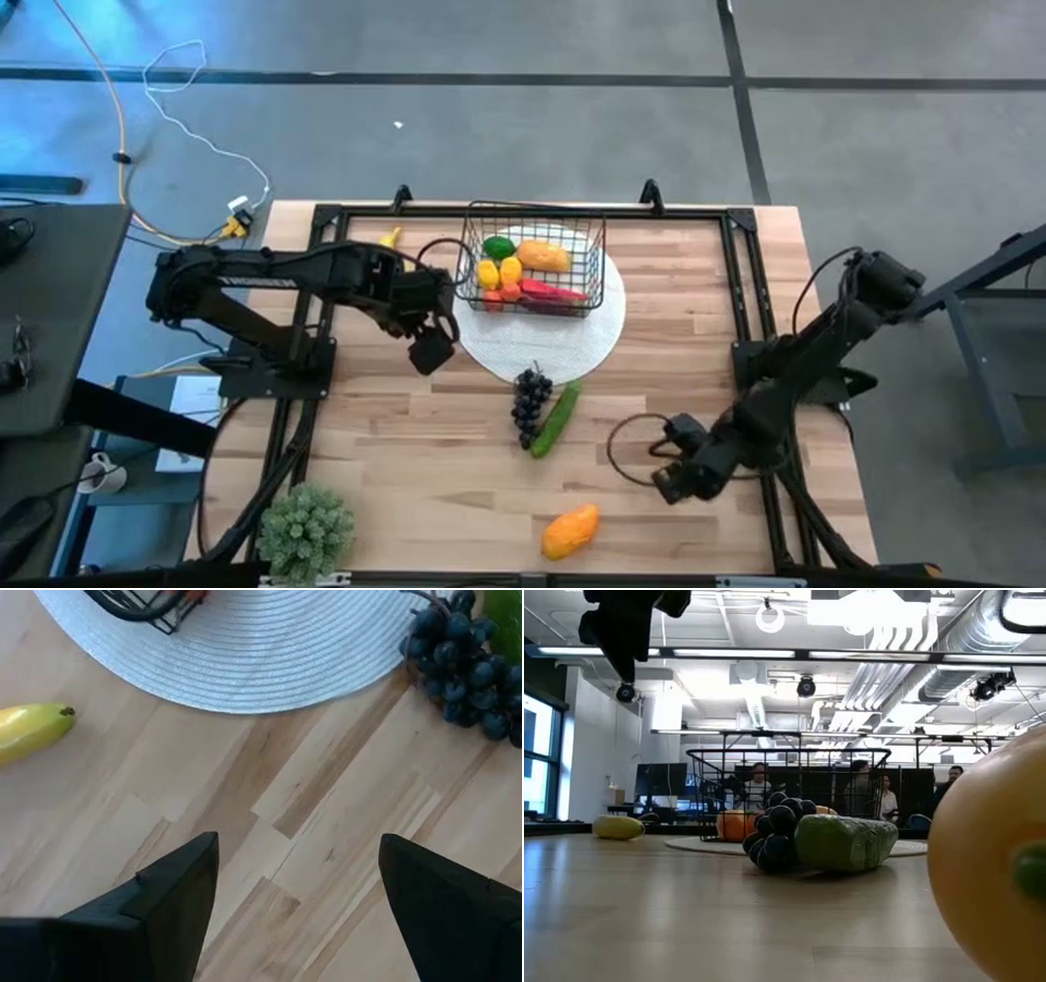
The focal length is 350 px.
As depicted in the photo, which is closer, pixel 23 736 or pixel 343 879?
pixel 23 736

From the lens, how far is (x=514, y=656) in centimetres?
26.9

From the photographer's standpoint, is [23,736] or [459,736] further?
[459,736]

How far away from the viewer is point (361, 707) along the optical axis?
296 millimetres

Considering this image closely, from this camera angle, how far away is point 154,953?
2.43 inches

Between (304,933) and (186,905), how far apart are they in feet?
0.885

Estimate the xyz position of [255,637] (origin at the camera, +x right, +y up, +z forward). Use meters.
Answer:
(-0.004, 0.120, 0.284)

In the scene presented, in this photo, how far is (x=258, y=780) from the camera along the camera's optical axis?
0.980ft

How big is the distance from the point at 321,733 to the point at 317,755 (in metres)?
0.018

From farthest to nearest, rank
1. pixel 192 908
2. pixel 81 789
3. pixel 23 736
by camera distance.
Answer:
pixel 81 789
pixel 23 736
pixel 192 908

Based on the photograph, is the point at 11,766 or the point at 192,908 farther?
the point at 11,766

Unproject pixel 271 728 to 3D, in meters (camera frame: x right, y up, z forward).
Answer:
(0.009, 0.048, 0.294)

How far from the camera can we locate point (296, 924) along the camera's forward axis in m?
0.315

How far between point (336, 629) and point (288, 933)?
0.266 metres

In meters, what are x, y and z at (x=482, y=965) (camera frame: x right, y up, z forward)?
(0.041, -0.033, 0.062)

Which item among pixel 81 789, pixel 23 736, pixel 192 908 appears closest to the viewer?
pixel 192 908

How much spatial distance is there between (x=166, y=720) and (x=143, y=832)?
0.312ft

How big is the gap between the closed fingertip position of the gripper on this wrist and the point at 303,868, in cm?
20.9

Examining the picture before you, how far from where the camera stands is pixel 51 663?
279 mm

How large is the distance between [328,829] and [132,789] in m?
0.170

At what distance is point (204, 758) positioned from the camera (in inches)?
11.58

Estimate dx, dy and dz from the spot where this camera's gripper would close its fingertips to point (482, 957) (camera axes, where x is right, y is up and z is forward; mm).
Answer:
(26, -11, -47)

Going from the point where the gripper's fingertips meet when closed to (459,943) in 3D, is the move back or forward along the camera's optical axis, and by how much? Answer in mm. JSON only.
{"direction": "back", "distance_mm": 40}

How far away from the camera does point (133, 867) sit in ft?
0.989

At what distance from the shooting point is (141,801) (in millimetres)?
295

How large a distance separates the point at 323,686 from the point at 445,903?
244 mm

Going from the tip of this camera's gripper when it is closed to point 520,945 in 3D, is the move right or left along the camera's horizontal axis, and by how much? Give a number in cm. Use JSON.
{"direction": "right", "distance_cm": 2.7}
